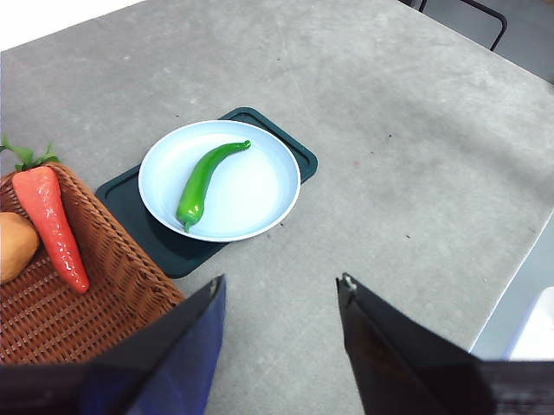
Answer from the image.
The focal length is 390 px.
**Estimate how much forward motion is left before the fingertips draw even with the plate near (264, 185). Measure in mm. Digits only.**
389

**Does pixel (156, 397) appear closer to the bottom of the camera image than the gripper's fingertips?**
yes

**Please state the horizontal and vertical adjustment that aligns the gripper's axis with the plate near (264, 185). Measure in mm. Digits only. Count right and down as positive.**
-26, 84

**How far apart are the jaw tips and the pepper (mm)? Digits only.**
374

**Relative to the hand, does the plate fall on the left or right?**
left

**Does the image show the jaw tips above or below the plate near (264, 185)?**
below

